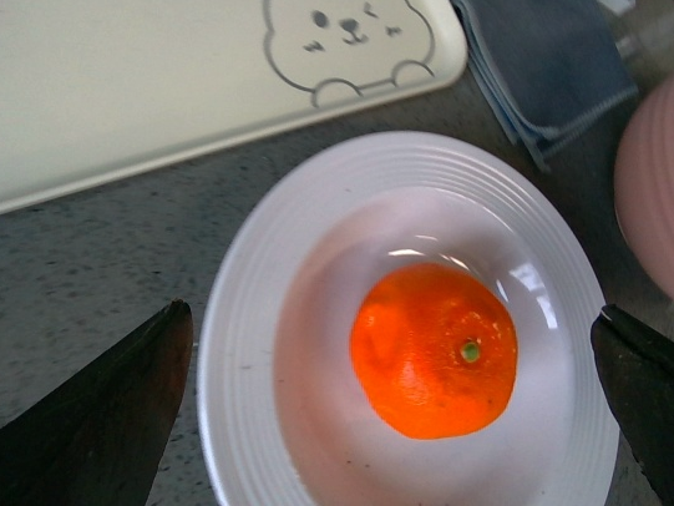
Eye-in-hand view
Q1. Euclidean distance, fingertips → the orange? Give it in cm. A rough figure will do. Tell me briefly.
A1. I'd put it at 10 centimeters.

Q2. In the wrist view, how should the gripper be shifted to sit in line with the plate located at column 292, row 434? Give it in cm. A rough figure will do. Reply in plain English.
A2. Needs 3 centimeters to the left and 11 centimeters down to point at the plate located at column 292, row 434.

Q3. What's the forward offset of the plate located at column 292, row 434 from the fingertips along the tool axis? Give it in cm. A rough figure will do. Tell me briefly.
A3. Roughly 5 centimeters.

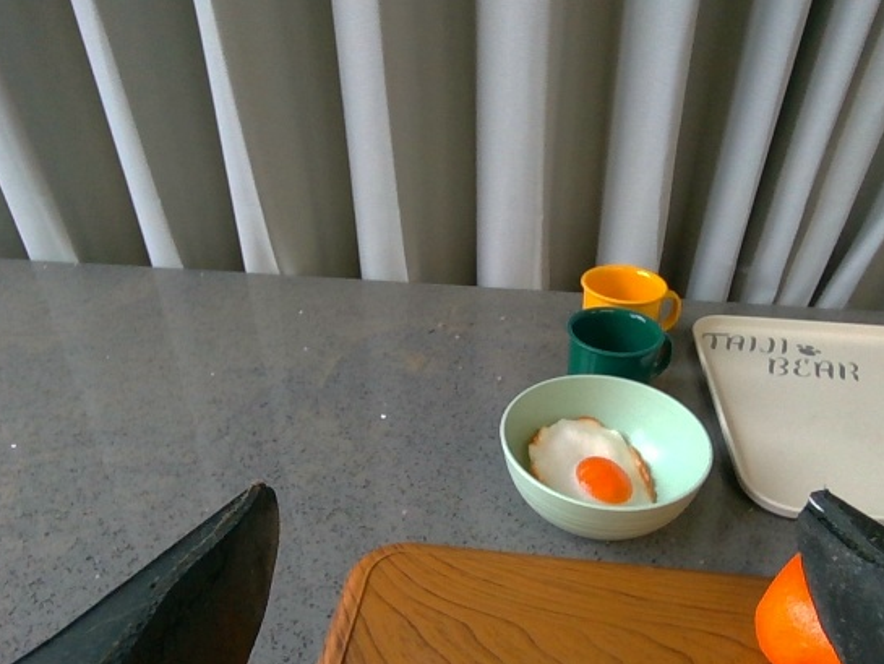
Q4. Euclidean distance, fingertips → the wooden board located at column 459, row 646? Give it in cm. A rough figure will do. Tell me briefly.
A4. I'd put it at 25 centimeters.

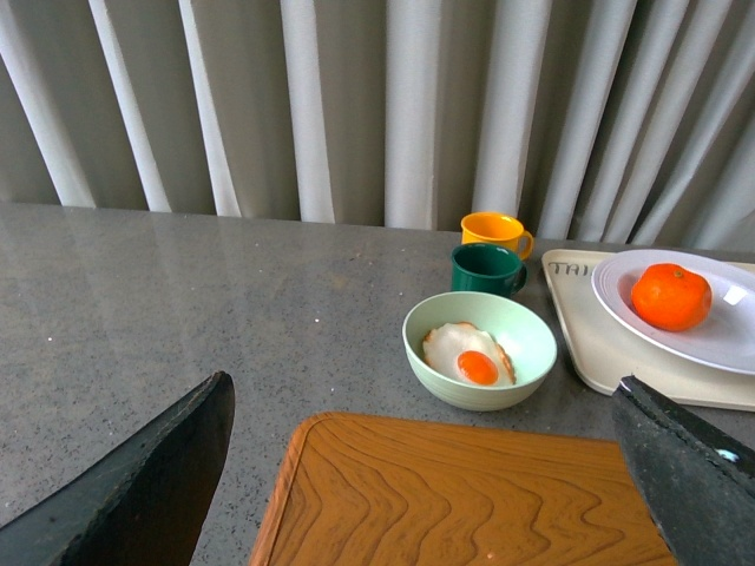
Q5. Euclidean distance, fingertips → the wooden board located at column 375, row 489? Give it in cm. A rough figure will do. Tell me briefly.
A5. I'd put it at 25 centimeters.

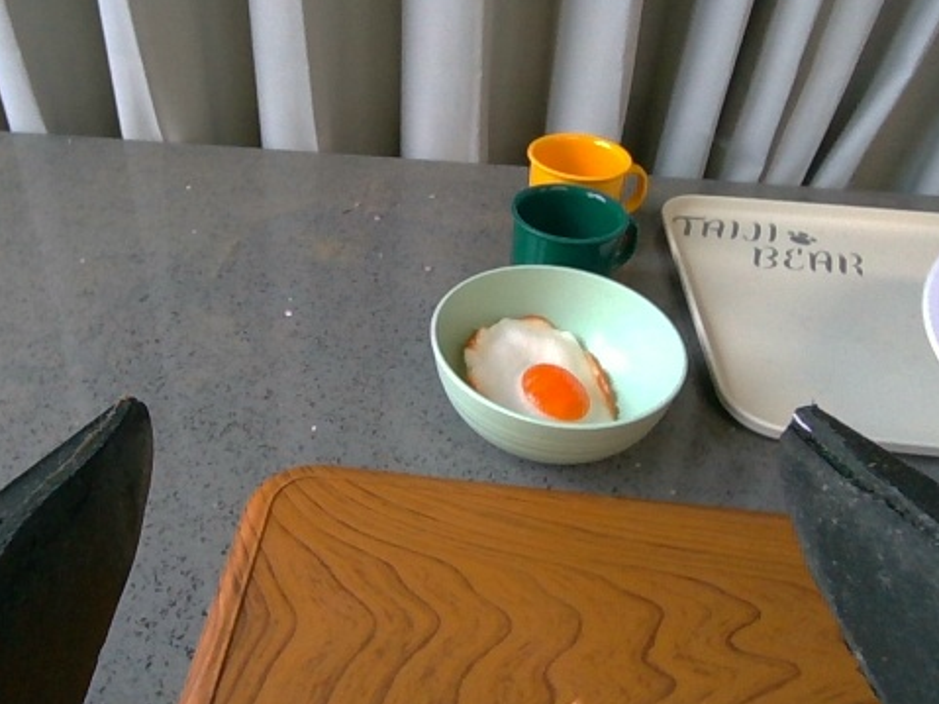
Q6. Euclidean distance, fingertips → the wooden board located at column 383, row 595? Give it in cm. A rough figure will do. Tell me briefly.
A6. I'd put it at 25 centimeters.

